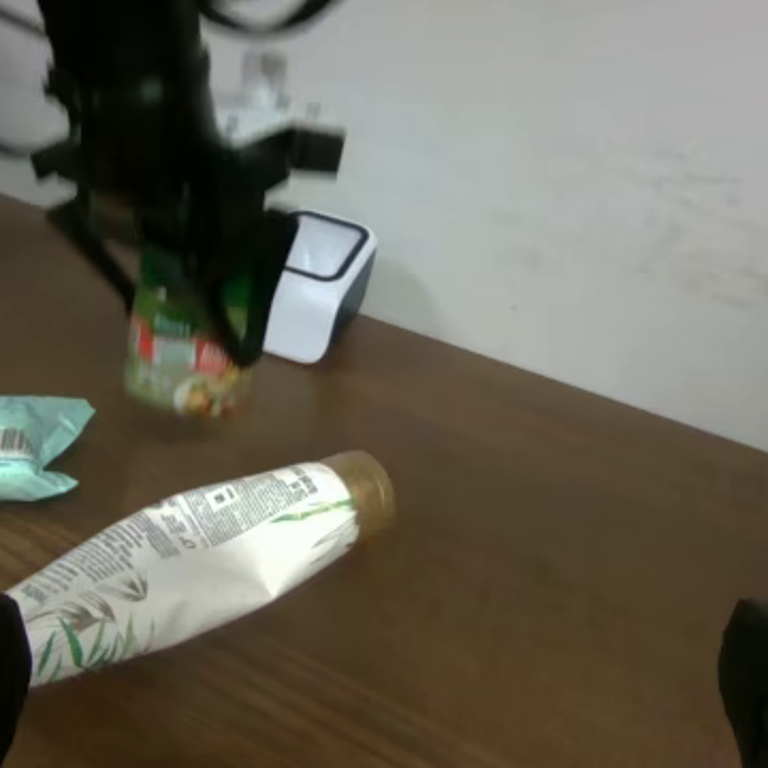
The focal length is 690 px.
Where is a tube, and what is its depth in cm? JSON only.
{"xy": [222, 547], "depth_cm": 30.3}
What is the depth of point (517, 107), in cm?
55.3
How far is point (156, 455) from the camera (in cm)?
41.3
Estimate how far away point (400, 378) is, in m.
0.570
